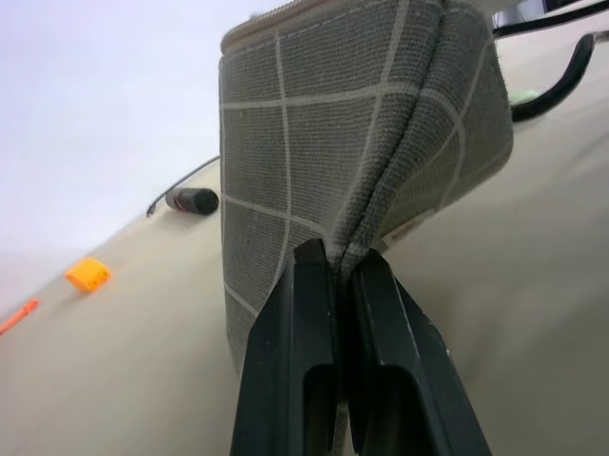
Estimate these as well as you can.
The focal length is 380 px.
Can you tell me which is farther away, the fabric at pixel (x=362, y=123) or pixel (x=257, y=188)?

pixel (x=257, y=188)

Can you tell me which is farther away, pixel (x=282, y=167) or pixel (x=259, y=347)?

pixel (x=282, y=167)

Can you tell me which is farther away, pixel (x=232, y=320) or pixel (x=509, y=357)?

pixel (x=232, y=320)

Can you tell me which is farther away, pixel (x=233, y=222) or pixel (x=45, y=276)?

pixel (x=45, y=276)

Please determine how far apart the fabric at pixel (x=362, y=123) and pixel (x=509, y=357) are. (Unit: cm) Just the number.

9.4

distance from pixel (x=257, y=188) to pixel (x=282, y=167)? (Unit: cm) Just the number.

1.8

